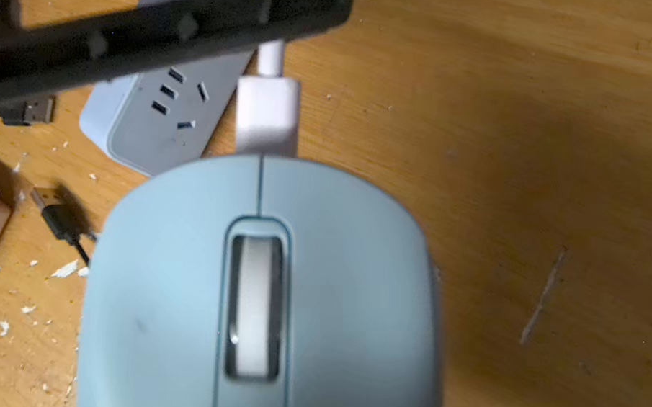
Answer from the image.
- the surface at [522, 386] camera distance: 176 mm
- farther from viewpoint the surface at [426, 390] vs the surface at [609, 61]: the surface at [609, 61]
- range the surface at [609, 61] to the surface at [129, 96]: 166 mm
